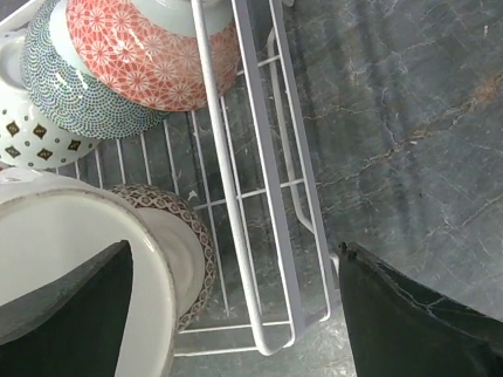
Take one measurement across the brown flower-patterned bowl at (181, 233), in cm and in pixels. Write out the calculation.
Actual size ≈ 8.7 cm
Opposite edges: (147, 185), (204, 304)
Size in pixels = √((204 - 147)² + (304 - 185)²) = 132 px
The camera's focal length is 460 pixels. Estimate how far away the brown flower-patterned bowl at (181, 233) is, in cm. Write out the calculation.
Depth = focal length · actual size / size in pixels = 460 · 8.7 / 132 = 30.3 cm
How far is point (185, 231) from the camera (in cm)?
28.3
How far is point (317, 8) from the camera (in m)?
0.335
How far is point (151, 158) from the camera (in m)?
0.417
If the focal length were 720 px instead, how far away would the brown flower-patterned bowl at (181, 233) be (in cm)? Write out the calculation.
Depth = focal length · actual size / size in pixels = 720 · 8.7 / 132 = 47.5 cm
